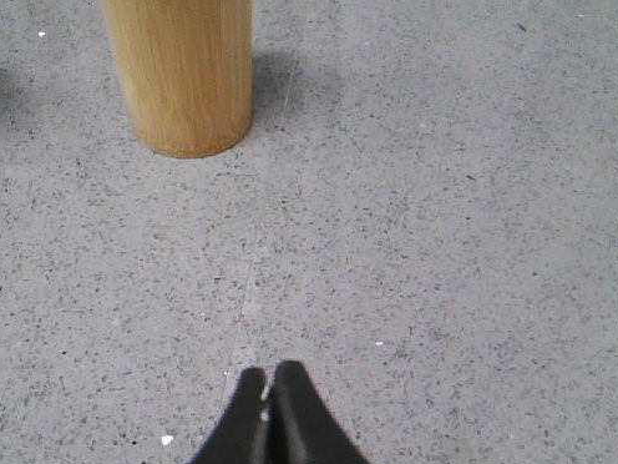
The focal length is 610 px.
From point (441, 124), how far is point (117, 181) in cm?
21.3

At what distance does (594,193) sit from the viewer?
38.3 cm

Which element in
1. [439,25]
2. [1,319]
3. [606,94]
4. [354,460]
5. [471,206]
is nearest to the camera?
[354,460]

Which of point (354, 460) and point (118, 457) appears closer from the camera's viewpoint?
point (354, 460)

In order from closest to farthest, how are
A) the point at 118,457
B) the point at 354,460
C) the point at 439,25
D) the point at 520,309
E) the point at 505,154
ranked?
the point at 354,460 → the point at 118,457 → the point at 520,309 → the point at 505,154 → the point at 439,25

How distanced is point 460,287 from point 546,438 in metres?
0.084

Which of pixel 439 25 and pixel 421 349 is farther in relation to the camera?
pixel 439 25

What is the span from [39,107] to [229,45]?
15.3 cm

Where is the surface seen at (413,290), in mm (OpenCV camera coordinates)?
(55, 31, 330)

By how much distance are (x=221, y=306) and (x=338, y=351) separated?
65 millimetres

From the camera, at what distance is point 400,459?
274mm

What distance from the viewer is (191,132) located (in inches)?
14.23

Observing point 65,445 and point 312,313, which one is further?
point 312,313

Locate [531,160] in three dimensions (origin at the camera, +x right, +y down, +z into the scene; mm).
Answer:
(139, -45, 398)

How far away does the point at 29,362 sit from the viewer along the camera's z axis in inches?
11.37

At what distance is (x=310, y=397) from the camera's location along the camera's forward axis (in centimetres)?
10.0

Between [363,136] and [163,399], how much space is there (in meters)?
0.212

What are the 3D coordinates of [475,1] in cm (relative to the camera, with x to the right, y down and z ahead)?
(13.3, -18.5, 51.0)

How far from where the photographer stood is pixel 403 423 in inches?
11.18

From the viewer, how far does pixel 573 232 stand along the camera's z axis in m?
0.363

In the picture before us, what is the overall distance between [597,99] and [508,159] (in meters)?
0.095

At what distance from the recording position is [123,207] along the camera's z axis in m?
0.352

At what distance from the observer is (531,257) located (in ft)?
1.146
